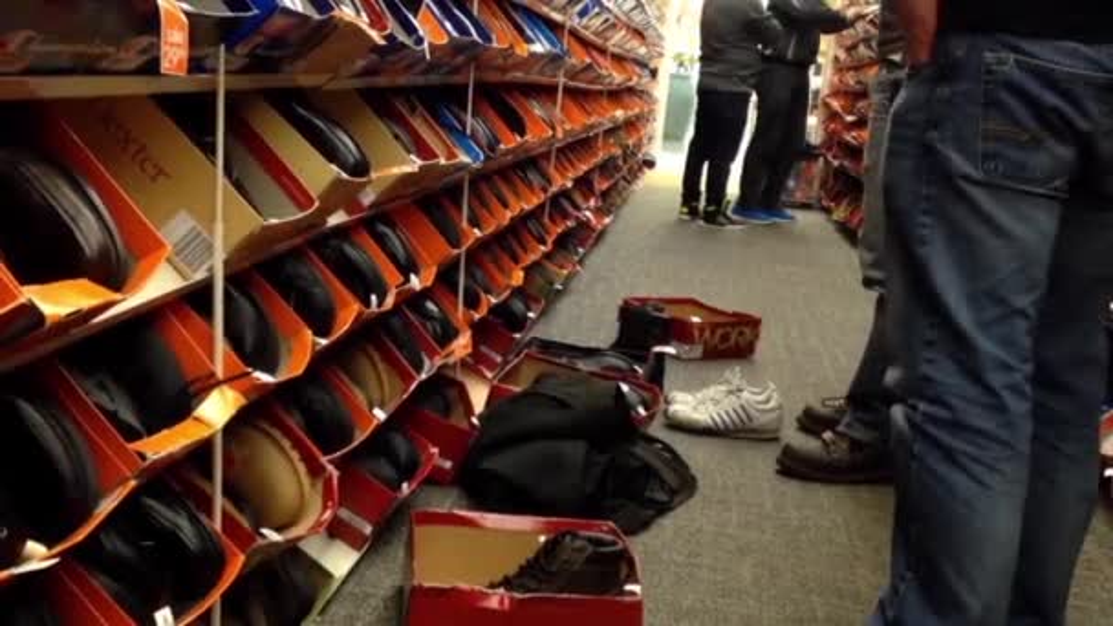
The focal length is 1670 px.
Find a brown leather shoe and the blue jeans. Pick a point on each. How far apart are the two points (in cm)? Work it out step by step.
Brown leather shoe: pixel (835, 460), depth ≈ 359.2 cm
Blue jeans: pixel (872, 262), depth ≈ 355.3 cm
Gap across the image ≈ 43.1 cm
Depth gap = 359.2 - 355.3 = 3.9 cm
Distance = sqrt(gap across the image^2 + depth gap^2) = sqrt(43.1^2 + 3.9^2) = 43.3 cm
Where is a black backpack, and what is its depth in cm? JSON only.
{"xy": [573, 456], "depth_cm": 329.5}
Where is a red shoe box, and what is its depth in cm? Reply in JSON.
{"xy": [707, 328], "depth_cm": 458.0}
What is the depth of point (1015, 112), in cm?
235.6
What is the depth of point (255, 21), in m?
2.45
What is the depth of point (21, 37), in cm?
215.5
